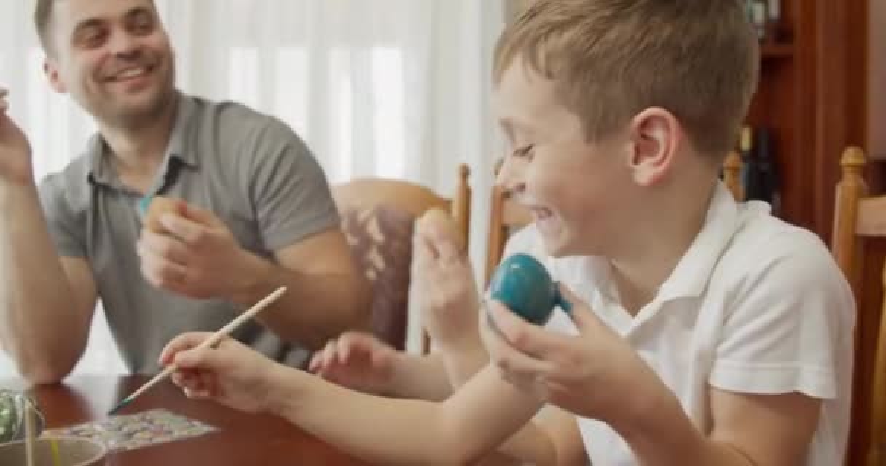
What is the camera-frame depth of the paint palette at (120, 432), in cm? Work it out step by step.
Edges: (45, 433), (217, 429)
Physical span across the view ≈ 19.2 cm
Span in pixels = √((217 - 45)² + (433 - 429)²) = 172 px
Focal length ≈ 920 px
Depth = focal length × physical span / span in pixels = 920 × 19.2 / 172 = 102.7 cm
